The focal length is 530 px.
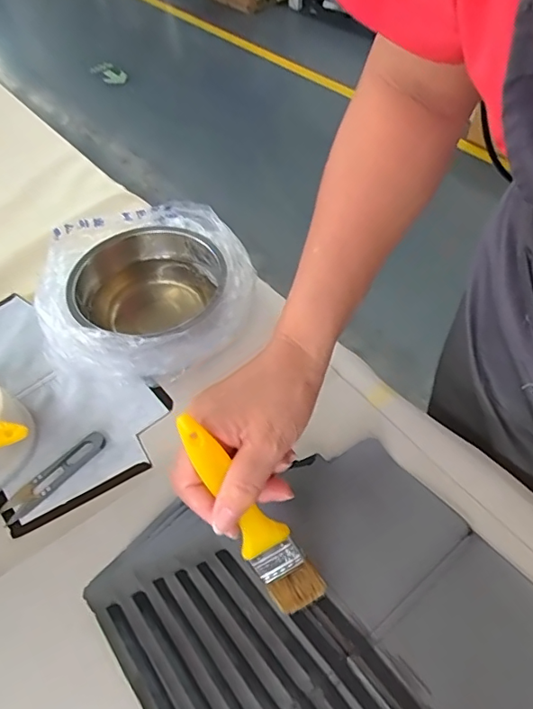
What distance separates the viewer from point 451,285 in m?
1.39

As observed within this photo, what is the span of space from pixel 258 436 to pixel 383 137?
216 millimetres

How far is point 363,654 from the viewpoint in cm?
36.1

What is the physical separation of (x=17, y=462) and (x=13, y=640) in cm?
14.3

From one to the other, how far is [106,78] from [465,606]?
273.6cm

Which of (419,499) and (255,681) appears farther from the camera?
(419,499)

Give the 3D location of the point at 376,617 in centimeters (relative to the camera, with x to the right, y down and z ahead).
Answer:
(7.9, 18.8, 37.4)

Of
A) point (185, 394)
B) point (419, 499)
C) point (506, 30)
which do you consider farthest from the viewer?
point (185, 394)

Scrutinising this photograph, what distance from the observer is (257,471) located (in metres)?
0.31

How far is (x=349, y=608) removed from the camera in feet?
1.24

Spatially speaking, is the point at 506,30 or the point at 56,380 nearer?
the point at 506,30

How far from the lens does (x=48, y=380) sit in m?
0.51

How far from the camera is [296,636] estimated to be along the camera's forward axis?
1.211 ft

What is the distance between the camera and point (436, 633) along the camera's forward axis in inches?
14.60

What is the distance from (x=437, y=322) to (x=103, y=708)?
1.25 metres

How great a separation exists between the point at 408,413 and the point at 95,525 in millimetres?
286

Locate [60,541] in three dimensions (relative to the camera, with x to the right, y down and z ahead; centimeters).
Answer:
(-16.1, 14.6, 40.6)

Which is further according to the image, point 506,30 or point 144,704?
point 144,704

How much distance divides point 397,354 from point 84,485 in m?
1.08

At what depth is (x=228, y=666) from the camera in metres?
0.36

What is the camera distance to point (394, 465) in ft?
1.44

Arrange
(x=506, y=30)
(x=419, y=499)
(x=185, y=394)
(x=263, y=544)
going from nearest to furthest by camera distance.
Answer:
(x=506, y=30) → (x=263, y=544) → (x=419, y=499) → (x=185, y=394)

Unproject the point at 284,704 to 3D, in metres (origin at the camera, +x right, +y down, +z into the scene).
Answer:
(0.012, 0.229, 0.340)
